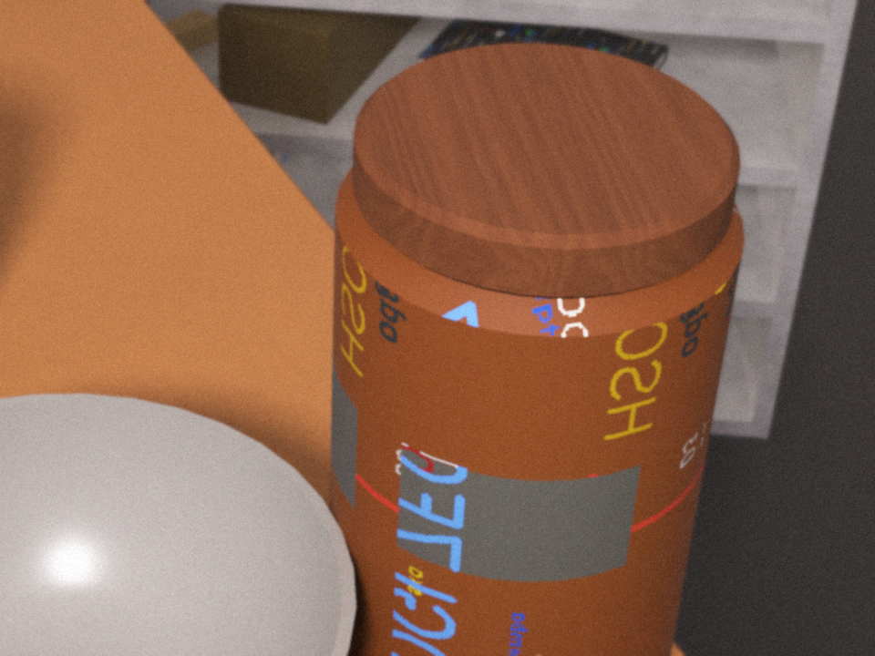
**Question:** I'm wondering how far the jar at x=528, y=351 is from the spot at x=53, y=639.
**Answer:** 16.7 cm

**Question:** I'm wondering how far the spot at x=844, y=74 is from the spot at x=195, y=22.
**Answer:** 96.4 cm

**Question:** I'm wondering how far the spot at x=677, y=264 is from the spot at x=468, y=577.
**Answer:** 8.4 cm

**Question:** I'm wondering how far the spot at x=372, y=491 is from the spot at x=365, y=421.
**Answer:** 1.7 cm

**Question:** Which is closer to the camera if you compare the spot at x=53, y=639 and the jar at x=528, y=351?
**Answer:** the jar at x=528, y=351

